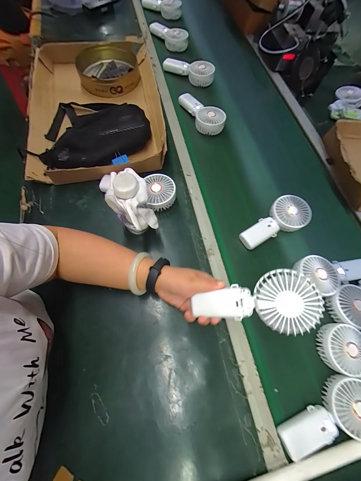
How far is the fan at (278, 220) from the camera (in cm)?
48.2
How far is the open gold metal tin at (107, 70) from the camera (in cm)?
63.0
